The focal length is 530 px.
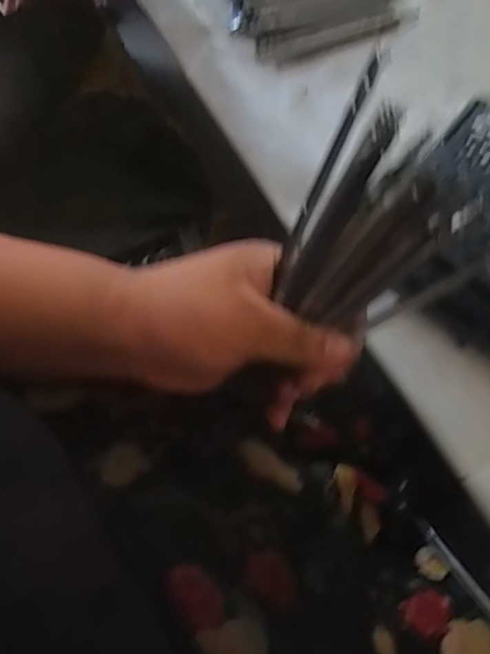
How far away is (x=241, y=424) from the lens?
0.327m

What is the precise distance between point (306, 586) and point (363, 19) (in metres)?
0.492

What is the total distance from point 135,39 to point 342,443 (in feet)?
3.770

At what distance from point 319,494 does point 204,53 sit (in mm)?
421

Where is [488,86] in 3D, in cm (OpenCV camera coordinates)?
(21.7, -21.5, 45.6)

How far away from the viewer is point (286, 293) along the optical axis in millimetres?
252

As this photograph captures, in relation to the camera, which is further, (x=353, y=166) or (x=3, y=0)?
(x=3, y=0)

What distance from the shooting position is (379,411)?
405 mm

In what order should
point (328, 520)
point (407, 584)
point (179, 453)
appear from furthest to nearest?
point (407, 584) > point (328, 520) > point (179, 453)

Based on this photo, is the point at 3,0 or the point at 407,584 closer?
the point at 407,584

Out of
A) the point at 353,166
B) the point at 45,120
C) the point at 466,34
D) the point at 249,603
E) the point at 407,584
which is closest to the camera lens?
the point at 353,166

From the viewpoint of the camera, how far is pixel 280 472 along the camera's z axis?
317 mm

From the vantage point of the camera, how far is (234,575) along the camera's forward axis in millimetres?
250

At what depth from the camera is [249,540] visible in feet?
0.881

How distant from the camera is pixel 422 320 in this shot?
0.384 m

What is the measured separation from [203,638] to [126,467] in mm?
82

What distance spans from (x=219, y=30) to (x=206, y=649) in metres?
0.511

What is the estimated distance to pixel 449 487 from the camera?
41.7cm

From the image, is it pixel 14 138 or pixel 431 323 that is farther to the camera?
pixel 14 138

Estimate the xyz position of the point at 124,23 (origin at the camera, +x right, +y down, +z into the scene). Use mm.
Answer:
(-274, -693, 1194)

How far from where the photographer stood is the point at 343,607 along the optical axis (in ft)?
0.949

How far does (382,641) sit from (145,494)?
16.3 centimetres

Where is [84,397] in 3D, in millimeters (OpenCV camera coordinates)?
(-87, 38, 291)
